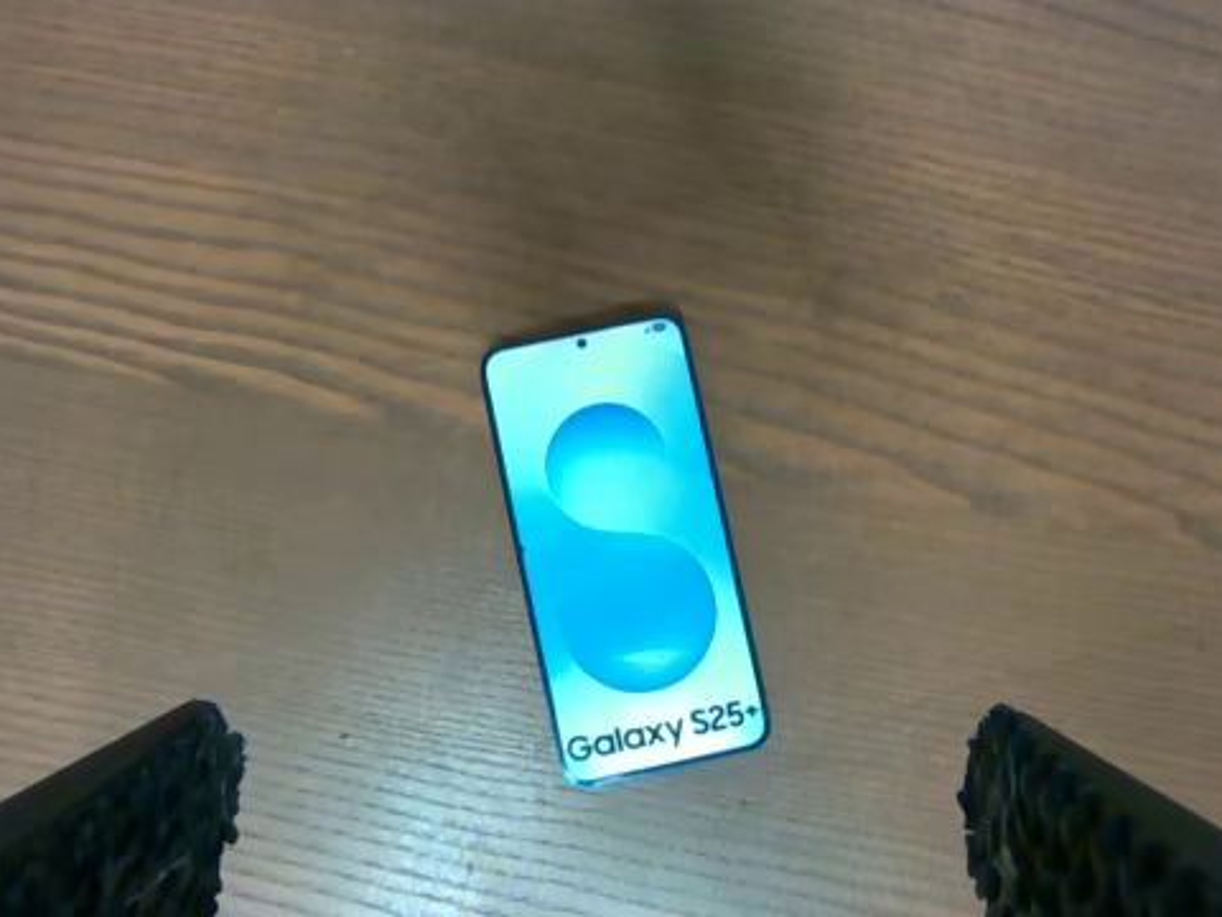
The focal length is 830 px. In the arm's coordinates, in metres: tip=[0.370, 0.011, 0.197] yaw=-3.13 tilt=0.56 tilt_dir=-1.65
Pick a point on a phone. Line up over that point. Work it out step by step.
Phone: at (622, 546)
Where the gripper would land: (571, 610)
Error right in the image ≈ 0.017 m
Error up in the image ≈ 0.022 m
Image right, in the arm's axes = (cos(yaw), sin(yaw)) = (cos(-3.13), sin(-3.13)) = (-1.000, -0.012)
Image up, in the arm's axes = (-sin(yaw), cos(yaw)) = (0.012, -1.000)
Move = error right × image right + error up × image up = 0.017 × (-1.000, -0.012) + 0.022 × (0.012, -1.000) = (-0.017, -0.022) m
New position = tip + move = (0.370, 0.011) + (-0.017, -0.022) = (0.353, -0.011) m
Length of the move = √((-0.017)² + (-0.022)²) = 0.028 m
Already lined up (within 0.02 m)? 0.028 ≥ 0.02, so no
